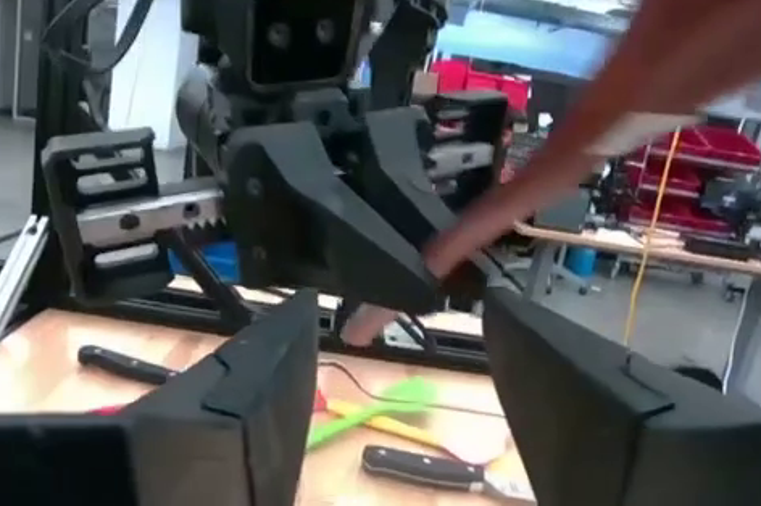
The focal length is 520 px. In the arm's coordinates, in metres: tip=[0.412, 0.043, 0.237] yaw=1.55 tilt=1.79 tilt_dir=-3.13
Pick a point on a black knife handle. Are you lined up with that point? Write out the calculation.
Black knife handle: pixel (437, 472)
Where the gripper would land if it went straight down: below the image
Offset right in the image ≈ 0.093 m
Offset up in the image ≈ 0.279 m
Image right, in the arm's axes = (cos(yaw), sin(yaw)) = (cos(1.55), sin(1.55)) = (0.021, 1.000)
Image up, in the arm's axes = (-sin(yaw), cos(yaw)) = (-1.000, 0.021)
Move = offset right × image right + offset up × image up = 0.093 × (0.021, 1.000) + 0.279 × (-1.000, 0.021) = (-0.277, 0.099) m
New position = tip + move = (0.412, 0.043) + (-0.277, 0.099) = (0.135, 0.142) m
Length of the move = √((-0.277)² + 0.099²) = 0.294 m
Lined up (within 0.02 m)? 0.294 ≥ 0.02, so no
